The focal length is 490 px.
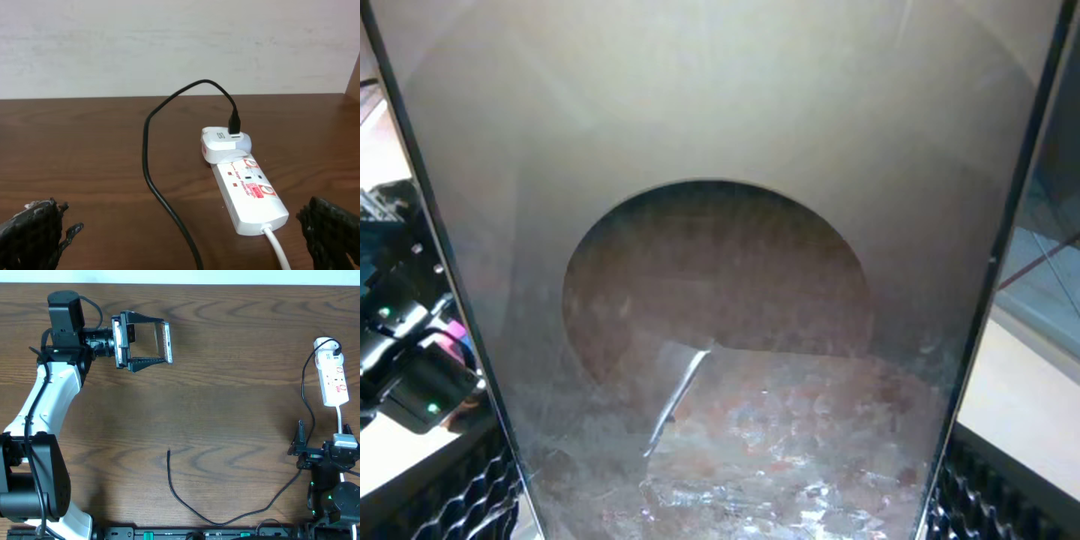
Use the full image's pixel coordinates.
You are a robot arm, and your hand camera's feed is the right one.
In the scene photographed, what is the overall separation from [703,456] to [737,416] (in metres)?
0.01

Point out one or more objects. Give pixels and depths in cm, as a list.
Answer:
- phone [723,225]: 7.8 cm

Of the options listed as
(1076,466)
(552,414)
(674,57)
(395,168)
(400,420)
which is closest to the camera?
(674,57)

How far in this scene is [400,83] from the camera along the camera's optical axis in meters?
0.07

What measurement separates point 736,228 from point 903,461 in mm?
56

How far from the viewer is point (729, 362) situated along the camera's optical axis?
3.41 inches

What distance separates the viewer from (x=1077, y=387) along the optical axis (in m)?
1.17

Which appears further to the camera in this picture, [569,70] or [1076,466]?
[1076,466]

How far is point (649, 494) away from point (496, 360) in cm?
4.0

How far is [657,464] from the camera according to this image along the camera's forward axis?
0.10 m

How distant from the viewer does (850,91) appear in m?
0.07

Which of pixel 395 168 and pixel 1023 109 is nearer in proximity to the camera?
pixel 1023 109

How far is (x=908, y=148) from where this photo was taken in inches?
2.86

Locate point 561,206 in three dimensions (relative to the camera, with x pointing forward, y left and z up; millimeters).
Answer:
(77, 25, 10)

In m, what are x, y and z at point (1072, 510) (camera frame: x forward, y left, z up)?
(0.061, -0.045, -0.031)

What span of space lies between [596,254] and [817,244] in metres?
0.04

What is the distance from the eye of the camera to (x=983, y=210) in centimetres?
7.5

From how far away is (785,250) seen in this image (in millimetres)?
80
